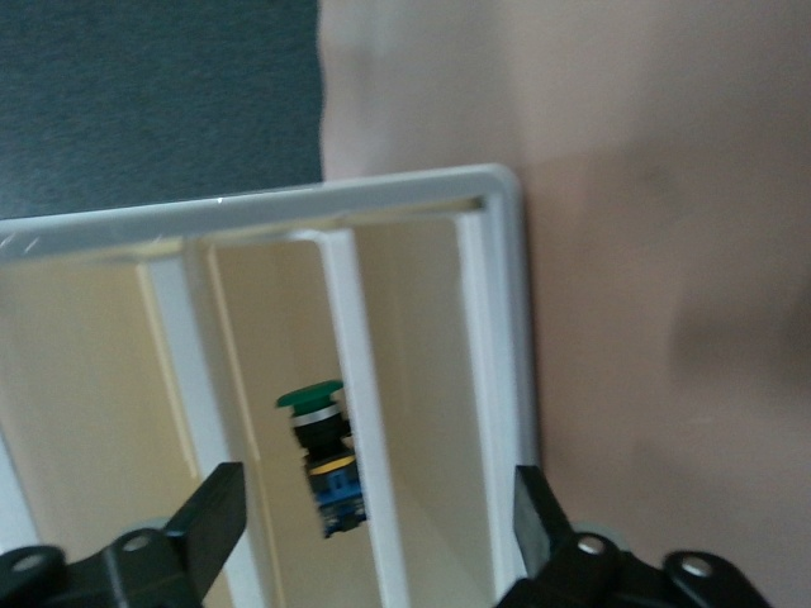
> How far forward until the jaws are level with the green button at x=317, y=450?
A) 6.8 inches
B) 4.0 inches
B)
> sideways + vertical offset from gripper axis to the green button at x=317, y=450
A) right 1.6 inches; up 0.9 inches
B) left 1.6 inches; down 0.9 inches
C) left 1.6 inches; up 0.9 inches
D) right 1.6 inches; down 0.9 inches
B)
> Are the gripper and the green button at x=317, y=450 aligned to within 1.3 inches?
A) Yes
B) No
B)
